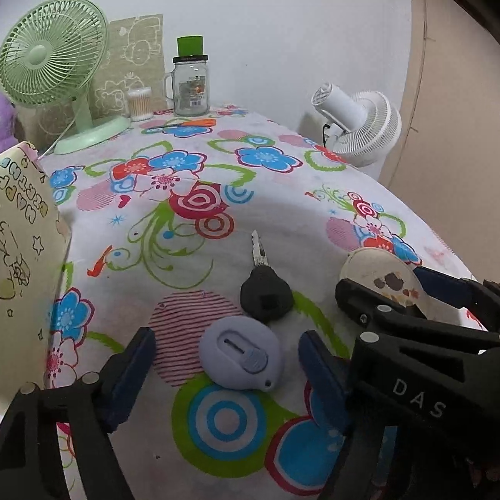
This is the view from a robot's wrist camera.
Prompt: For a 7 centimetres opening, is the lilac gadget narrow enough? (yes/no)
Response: yes

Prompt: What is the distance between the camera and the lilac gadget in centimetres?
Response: about 10.7 centimetres

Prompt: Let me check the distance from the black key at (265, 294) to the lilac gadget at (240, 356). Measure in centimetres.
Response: about 4.2 centimetres

